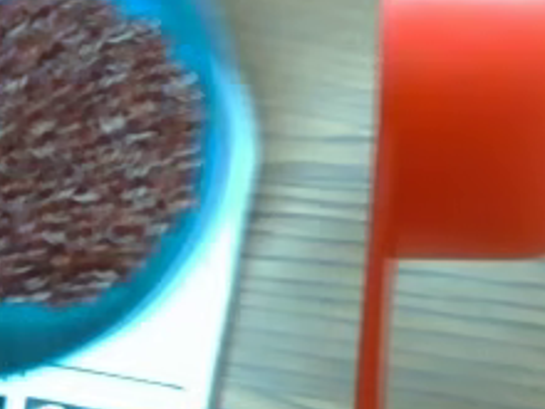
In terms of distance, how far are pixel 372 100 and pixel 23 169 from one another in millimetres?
147

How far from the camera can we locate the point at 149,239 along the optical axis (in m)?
0.315

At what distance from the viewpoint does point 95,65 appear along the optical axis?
12.54 inches

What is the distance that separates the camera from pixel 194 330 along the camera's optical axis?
0.336 m

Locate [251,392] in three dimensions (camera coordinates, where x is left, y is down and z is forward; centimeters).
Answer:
(0.8, 8.2, 35.5)

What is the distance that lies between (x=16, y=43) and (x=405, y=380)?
0.683ft

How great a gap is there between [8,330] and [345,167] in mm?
150

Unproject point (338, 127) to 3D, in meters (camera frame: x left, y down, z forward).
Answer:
(-0.031, -0.034, 0.359)

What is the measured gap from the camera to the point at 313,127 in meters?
0.361

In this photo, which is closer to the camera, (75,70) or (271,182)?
(75,70)

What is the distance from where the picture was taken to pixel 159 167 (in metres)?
0.313

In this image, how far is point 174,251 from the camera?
0.313 metres

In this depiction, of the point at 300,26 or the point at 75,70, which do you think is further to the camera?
the point at 300,26

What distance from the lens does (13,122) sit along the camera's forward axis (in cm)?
31.6

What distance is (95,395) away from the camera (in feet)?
1.118

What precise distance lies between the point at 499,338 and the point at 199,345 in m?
0.129

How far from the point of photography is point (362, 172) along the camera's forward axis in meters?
0.357

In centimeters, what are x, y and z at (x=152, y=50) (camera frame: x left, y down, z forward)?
(4.4, -5.9, 31.9)

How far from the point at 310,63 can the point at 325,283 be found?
0.324 feet

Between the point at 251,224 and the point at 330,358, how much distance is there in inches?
2.69
